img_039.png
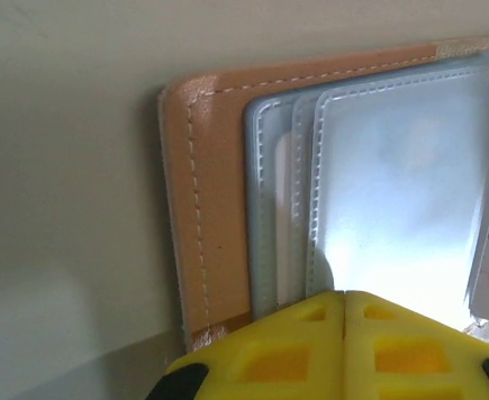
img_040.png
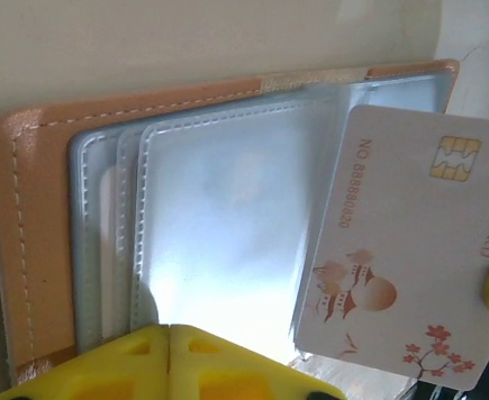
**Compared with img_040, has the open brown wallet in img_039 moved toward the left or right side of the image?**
right

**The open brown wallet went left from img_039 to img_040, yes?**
yes

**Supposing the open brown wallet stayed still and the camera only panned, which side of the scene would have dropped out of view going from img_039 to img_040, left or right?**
left

